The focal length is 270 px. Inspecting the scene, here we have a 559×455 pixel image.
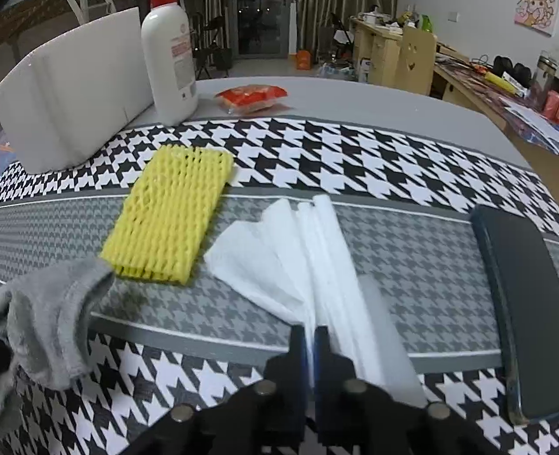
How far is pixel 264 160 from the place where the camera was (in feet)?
0.731

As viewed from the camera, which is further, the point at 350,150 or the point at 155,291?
the point at 350,150

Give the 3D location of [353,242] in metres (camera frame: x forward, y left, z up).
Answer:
(0.161, -0.045, -0.009)

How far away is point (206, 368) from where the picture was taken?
0.373 feet

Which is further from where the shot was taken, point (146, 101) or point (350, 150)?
point (146, 101)

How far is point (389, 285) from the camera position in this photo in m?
0.140

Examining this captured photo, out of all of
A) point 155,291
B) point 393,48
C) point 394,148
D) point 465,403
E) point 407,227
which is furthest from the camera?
point 393,48

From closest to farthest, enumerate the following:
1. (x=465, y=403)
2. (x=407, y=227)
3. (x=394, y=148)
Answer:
(x=465, y=403), (x=407, y=227), (x=394, y=148)

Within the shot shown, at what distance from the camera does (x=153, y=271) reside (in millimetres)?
138

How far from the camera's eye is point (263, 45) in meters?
3.148

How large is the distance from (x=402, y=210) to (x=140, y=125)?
31.6 cm

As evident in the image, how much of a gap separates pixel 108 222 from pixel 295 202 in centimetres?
14.8

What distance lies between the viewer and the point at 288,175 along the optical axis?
20.7 cm

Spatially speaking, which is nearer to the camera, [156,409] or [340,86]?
[156,409]

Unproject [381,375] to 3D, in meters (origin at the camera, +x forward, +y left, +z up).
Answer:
(0.095, -0.042, -0.061)

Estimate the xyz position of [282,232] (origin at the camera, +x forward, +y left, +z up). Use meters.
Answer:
(0.145, -0.001, -0.003)

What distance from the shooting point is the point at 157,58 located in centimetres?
21.9

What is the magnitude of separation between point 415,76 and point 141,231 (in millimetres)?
1019

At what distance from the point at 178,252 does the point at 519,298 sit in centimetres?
20.8

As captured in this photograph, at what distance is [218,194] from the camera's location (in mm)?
181

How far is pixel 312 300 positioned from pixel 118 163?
0.245 m

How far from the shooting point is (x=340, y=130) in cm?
25.8

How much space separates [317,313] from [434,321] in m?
0.069
